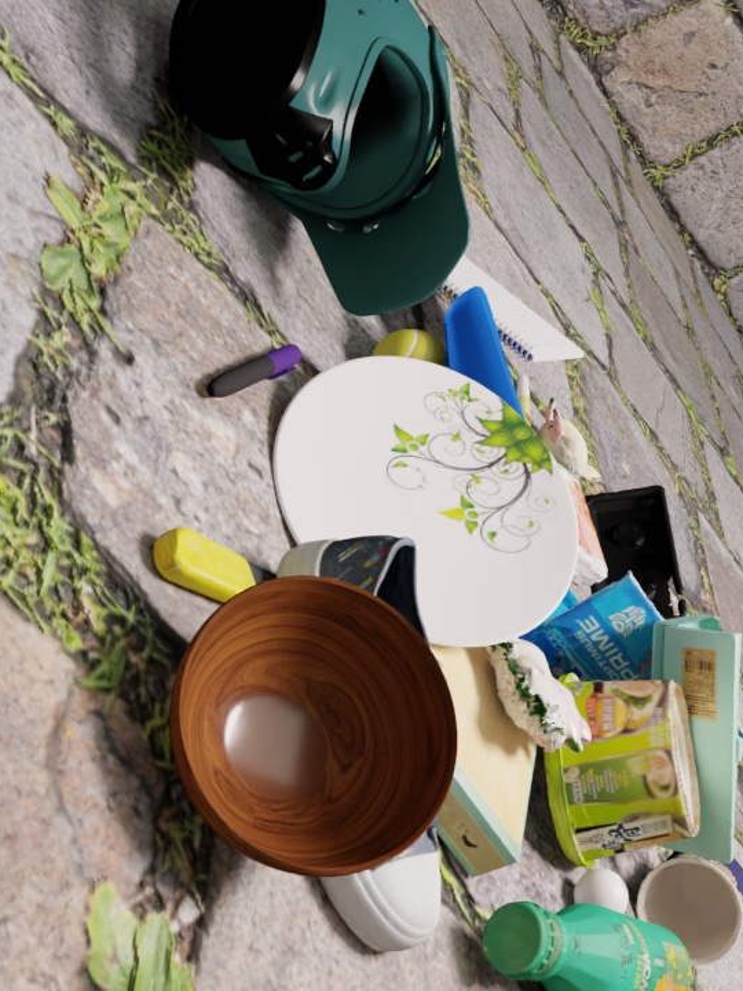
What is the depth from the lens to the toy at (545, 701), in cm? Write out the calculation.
Opposite edges: (501, 643), (580, 751)
Physical size parallel to the image plane: about 9.1 cm
Apparent size = sqrt((580 - 501)^2 + (751 - 643)^2) = 134 px
Focal length: about 1260 px
Distance from the camera = focal length * physical size / apparent size = 1260 * 9.1 / 134 = 85.6 cm
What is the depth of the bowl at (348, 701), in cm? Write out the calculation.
Opposite edges: (312, 577), (312, 876)
Physical size parallel to the image plane: about 14.9 cm
Apparent size = 876 - 577 = 299 px
Distance from the camera = focal length * physical size / apparent size = 1260 * 14.9 / 299 = 62.8 cm
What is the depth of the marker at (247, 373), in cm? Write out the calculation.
Opposite edges: (205, 393), (301, 353)
Physical size parallel to the image plane: about 6.9 cm
Apparent size = sqrt((301 - 205)^2 + (393 - 353)^2) = 104 px
Distance from the camera = focal length * physical size / apparent size = 1260 * 6.9 / 104 = 83.6 cm
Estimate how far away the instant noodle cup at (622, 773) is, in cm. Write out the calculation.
Opposite edges: (591, 681), (591, 865)
Physical size parallel to the image plane: about 14.0 cm
Apparent size = 865 - 681 = 184 px
Distance from the camera = focal length * physical size / apparent size = 1260 * 14.0 / 184 = 95.9 cm
